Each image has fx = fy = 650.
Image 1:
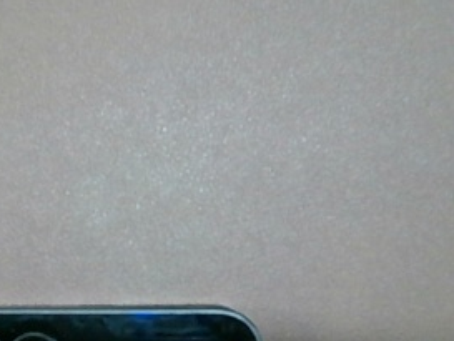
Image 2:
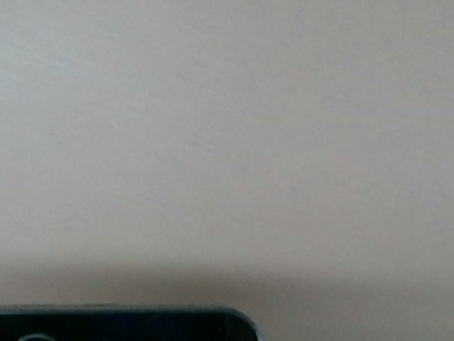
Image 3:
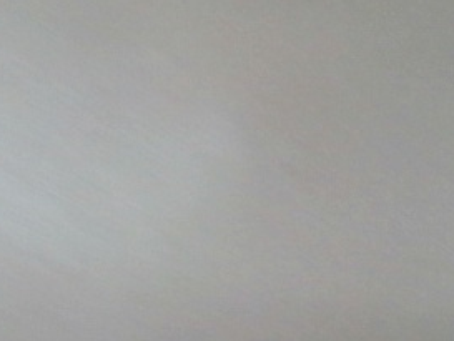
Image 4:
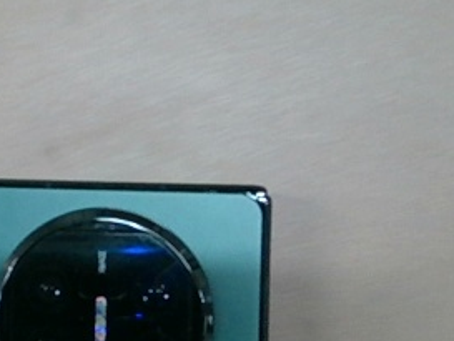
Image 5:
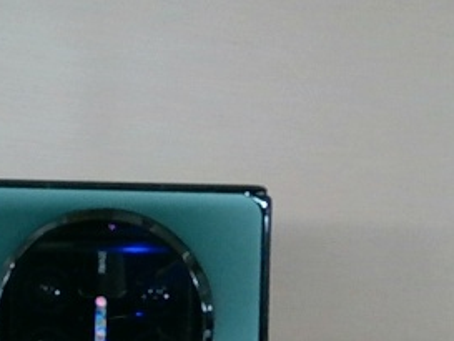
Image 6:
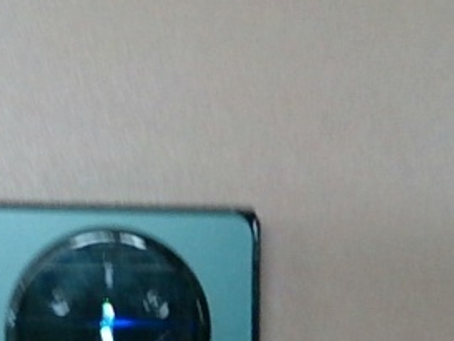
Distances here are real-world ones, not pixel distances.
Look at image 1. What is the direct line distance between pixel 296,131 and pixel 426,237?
38mm
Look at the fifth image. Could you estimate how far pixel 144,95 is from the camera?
225mm
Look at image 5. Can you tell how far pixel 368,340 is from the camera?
248mm
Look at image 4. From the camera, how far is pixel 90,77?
148mm
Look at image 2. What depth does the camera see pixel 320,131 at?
240mm
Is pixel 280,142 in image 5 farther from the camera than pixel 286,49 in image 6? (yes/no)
Yes
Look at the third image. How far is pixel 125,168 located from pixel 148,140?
13mm
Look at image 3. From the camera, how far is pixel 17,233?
217mm
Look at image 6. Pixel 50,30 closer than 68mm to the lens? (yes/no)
No
